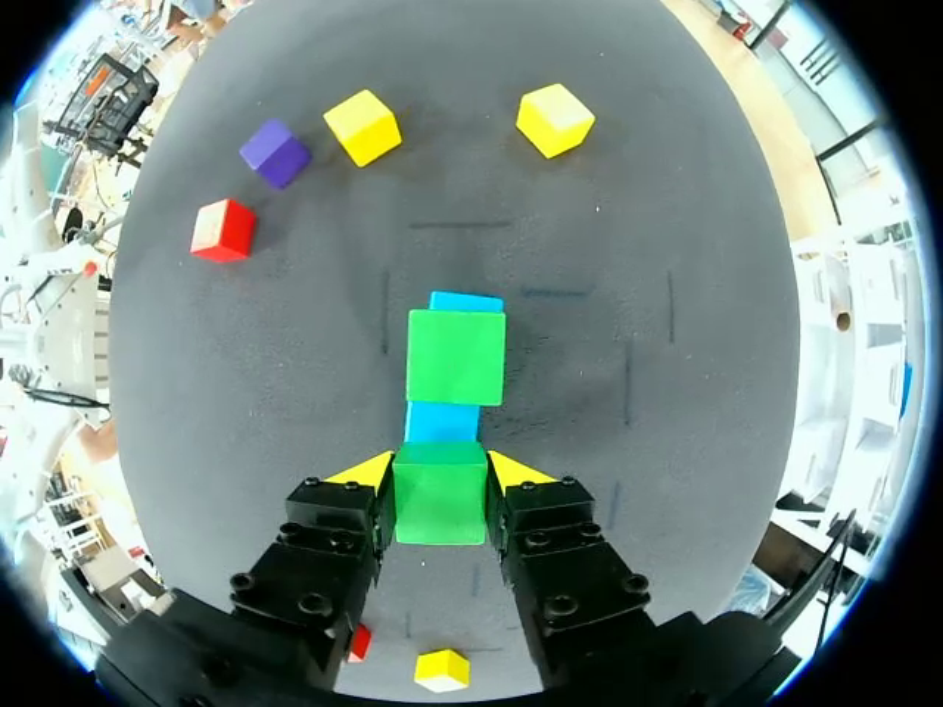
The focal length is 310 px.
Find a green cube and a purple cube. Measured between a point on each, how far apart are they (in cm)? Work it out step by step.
Green cube: at (457, 346), depth ≈ 9.6 cm
Purple cube: at (273, 153), depth ≈ 13.4 cm
Offset across the image ≈ 15.2 cm
Depth offset = 13.4 − 9.6 = 3.8 cm
Straight-line distance = √(offset across the image² + depth offset²) = √(15.2² + 3.8²) = 15.7 cm
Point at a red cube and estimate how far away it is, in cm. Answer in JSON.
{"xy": [224, 221], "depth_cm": 13.4}
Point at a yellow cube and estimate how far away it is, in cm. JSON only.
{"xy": [364, 125], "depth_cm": 13.0}
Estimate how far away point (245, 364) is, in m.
0.162
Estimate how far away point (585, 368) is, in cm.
15.1
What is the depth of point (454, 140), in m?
0.157
